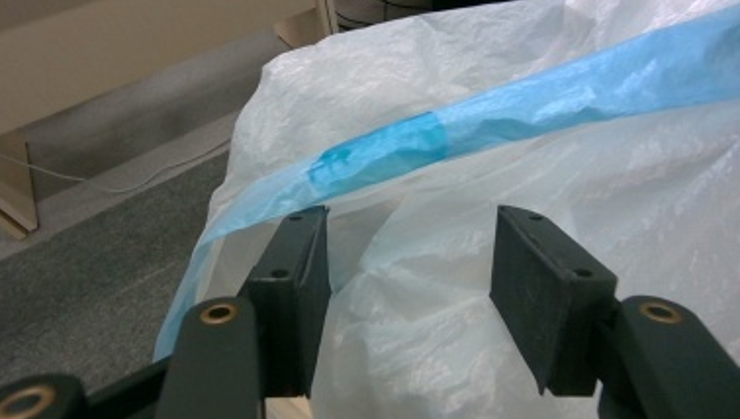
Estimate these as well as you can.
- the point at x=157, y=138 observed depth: 164 cm
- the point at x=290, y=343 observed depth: 7 cm
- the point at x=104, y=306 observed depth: 118 cm
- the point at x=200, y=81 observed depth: 187 cm
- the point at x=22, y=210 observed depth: 136 cm
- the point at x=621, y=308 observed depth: 7 cm
